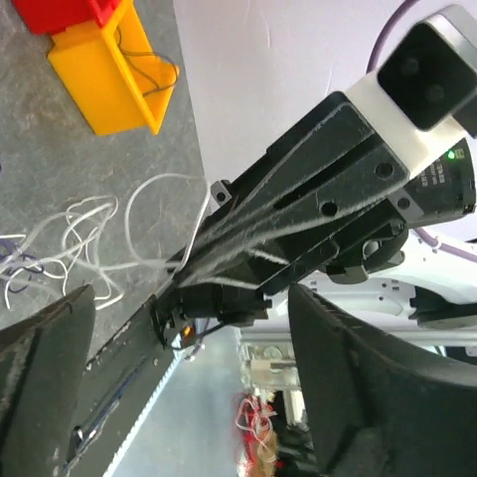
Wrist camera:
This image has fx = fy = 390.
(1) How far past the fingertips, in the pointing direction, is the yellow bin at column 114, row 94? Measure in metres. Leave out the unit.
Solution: 0.294
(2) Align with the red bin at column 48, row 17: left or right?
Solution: left
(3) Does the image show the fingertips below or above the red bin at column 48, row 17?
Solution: below
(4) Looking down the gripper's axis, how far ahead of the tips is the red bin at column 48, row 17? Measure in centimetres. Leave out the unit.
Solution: 30.1
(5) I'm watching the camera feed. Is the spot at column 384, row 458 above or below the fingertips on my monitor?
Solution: below
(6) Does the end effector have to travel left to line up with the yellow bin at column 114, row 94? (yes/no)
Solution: yes
